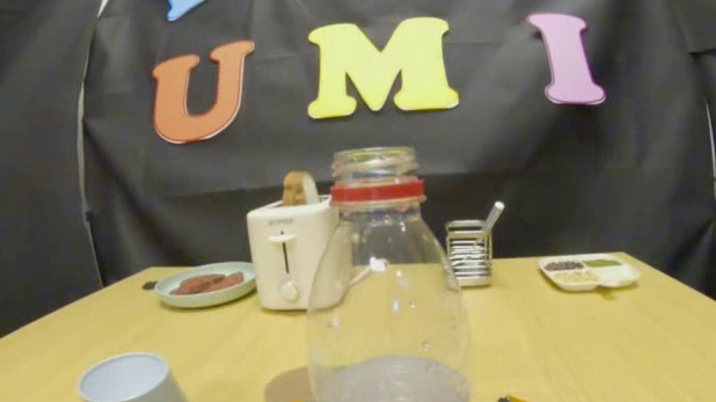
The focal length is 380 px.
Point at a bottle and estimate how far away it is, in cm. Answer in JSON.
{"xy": [387, 322], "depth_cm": 12.2}
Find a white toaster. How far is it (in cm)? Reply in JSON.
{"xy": [290, 229], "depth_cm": 48.8}
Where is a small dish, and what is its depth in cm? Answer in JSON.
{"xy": [578, 273], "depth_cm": 55.6}
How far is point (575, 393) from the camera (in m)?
0.294
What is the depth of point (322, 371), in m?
0.127
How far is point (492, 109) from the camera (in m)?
0.758
